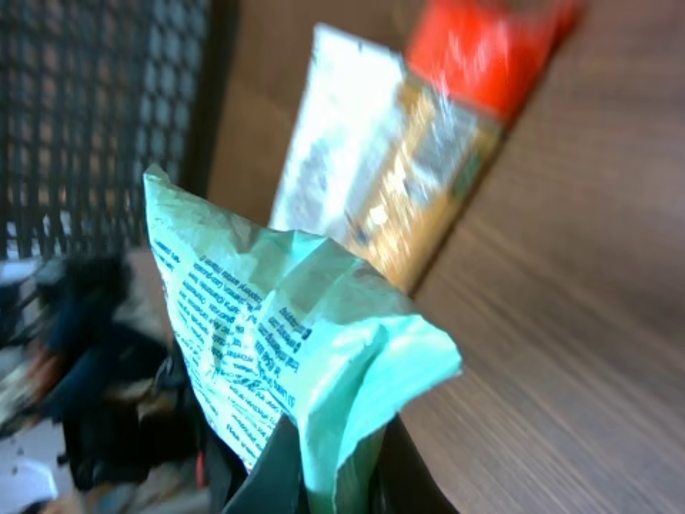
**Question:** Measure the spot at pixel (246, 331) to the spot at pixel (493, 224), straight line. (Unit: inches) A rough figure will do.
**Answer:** My estimate is 8in.

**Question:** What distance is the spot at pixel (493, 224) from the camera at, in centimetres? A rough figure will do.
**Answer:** The spot at pixel (493, 224) sits about 27cm away.

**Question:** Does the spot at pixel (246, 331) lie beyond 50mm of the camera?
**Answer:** Yes.

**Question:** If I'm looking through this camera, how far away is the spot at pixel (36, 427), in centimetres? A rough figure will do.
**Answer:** 45cm or so.

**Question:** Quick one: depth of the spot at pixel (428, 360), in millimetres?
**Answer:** It's roughly 78mm from the lens.

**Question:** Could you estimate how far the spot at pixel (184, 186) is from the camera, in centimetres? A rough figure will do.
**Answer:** Approximately 61cm.

